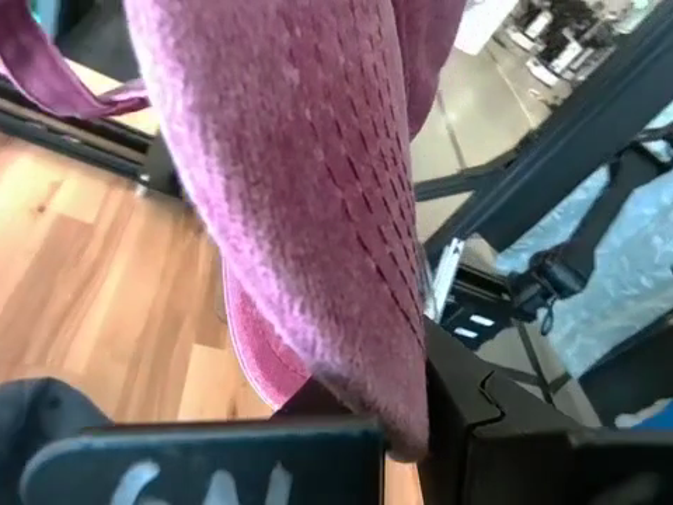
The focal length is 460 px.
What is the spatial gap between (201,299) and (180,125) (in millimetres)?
479

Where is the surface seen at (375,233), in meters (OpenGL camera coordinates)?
(0.007, 0.003, -0.075)

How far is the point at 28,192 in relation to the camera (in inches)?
19.29

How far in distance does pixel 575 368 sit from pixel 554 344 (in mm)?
176

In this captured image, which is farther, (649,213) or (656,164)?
(649,213)

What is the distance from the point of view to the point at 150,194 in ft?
1.877

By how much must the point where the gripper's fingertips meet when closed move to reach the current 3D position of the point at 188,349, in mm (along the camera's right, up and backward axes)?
(-166, -79, -361)

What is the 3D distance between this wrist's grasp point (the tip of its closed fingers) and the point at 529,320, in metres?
0.811

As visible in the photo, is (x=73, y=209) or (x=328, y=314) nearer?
(x=328, y=314)

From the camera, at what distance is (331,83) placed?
2.77 inches

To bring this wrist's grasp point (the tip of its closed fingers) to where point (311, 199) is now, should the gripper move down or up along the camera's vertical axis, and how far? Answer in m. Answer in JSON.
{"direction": "up", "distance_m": 0.028}

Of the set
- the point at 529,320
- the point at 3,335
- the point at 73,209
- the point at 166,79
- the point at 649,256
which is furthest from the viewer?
the point at 649,256

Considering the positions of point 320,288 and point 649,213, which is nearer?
point 320,288

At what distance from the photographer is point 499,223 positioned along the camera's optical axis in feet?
8.501

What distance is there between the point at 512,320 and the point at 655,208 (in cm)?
184.5

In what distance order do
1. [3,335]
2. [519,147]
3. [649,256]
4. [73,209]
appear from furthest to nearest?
[649,256], [519,147], [73,209], [3,335]

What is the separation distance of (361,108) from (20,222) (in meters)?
0.501

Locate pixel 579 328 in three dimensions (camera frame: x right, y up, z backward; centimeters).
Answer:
(131.0, -41.1, -235.2)

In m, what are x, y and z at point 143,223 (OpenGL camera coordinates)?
(-0.222, 0.033, -0.538)

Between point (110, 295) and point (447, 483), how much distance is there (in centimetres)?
46.3

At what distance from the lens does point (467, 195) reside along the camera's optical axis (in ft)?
2.092

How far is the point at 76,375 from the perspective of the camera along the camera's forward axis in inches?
15.85

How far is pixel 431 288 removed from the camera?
2.257ft

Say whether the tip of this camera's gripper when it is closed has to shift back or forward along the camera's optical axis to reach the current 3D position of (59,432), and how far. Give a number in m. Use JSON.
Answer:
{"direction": "forward", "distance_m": 0.199}

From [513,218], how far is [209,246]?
2317 millimetres

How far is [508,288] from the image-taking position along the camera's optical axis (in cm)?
84.0

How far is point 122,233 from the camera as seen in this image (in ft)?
1.692
